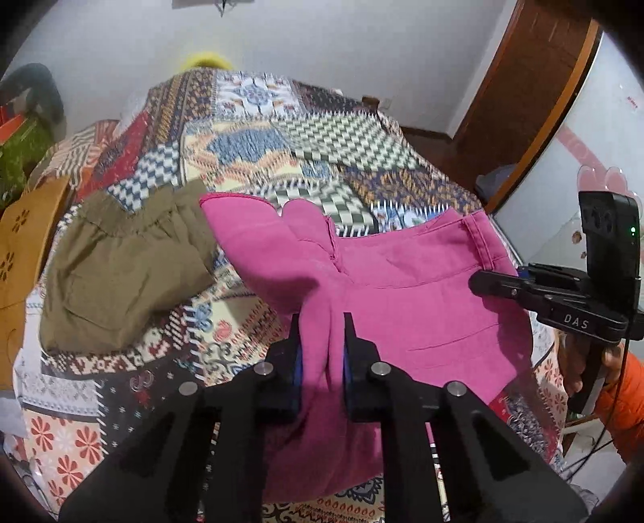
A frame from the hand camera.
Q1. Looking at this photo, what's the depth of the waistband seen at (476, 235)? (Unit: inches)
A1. 7.1 inches or so.

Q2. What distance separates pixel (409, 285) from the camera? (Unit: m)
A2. Approximately 0.177 metres.

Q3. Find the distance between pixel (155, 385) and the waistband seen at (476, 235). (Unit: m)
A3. Around 0.301 metres, point to point.

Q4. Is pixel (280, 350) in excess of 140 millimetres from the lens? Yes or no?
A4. No

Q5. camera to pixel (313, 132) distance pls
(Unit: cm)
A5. Maybe 44.5 centimetres.

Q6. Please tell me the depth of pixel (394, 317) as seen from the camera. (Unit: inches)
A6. That's 6.1 inches.

